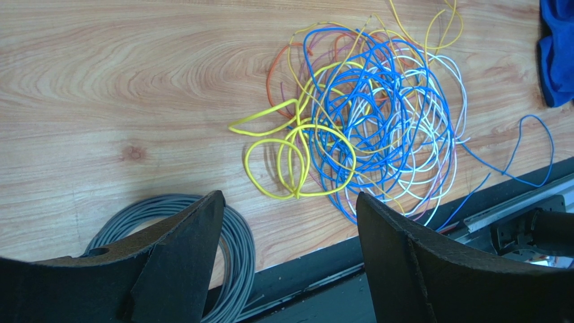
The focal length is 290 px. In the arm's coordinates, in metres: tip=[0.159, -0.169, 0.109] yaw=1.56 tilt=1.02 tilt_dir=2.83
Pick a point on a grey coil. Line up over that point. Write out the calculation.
Grey coil: pixel (160, 207)
Spot straight below the gripper: (234, 195)
Error right in the picture ≈ -0.058 m
Error up in the picture ≈ -0.008 m
Picture right, in the arm's axes = (cos(yaw), sin(yaw)) = (cos(1.56), sin(1.56)) = (0.011, 1.000)
Picture up, in the arm's axes = (-sin(yaw), cos(yaw)) = (-1.000, 0.011)
Move = error right × picture right + error up × picture up = -0.058 × (0.011, 1.000) + (-0.008) × (-1.000, 0.011) = (0.007, -0.058) m
New position = tip + move = (0.159, -0.169) + (0.007, -0.058) = (0.166, -0.227) m
Length of the move = √(0.007² + (-0.058)²) = 0.058 m
Lined up already (within 0.02 m)? 0.058 ≥ 0.02, so no
